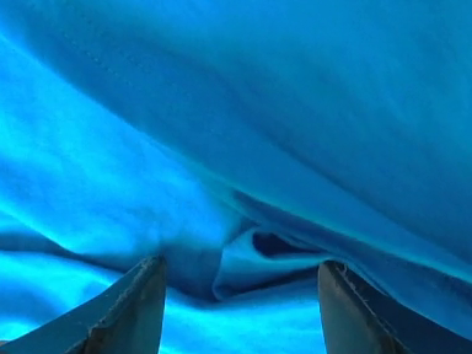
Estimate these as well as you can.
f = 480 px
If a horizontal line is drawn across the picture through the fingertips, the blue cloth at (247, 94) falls above it.
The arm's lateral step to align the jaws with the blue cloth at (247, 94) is 0.1 inches to the right.
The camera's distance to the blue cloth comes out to 5.2 inches.
